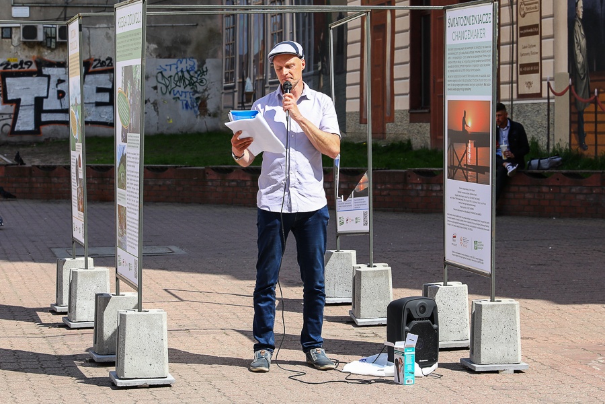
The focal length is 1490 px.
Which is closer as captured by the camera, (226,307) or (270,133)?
(270,133)

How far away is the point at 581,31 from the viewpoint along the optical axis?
26.7m

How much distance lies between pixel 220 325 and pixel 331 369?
8.55ft

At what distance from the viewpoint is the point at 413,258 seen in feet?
59.3

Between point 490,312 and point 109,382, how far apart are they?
252 cm

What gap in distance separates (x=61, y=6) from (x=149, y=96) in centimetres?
432

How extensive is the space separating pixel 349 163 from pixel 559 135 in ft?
14.5

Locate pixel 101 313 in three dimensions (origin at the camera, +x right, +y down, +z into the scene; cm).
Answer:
(-138, 76, 1022)

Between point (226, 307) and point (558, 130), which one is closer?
point (226, 307)

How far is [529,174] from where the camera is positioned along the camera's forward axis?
80.0 feet

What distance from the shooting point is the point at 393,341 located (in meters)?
9.74

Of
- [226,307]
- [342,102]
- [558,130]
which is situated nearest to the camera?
[226,307]

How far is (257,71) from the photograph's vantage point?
151 ft

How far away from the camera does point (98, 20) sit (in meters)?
50.9

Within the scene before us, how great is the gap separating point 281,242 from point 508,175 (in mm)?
15102

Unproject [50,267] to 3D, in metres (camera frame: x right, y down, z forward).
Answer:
(-2.99, 0.78, 17.62)

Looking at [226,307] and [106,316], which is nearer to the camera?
[106,316]

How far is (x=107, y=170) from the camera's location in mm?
31255

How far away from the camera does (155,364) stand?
30.4ft

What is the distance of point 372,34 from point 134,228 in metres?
28.3

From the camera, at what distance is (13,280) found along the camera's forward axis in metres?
16.1

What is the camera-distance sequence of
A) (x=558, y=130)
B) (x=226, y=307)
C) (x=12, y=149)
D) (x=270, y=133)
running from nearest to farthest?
(x=270, y=133) < (x=226, y=307) < (x=558, y=130) < (x=12, y=149)

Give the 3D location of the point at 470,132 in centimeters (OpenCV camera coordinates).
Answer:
(117, -48, 1031)
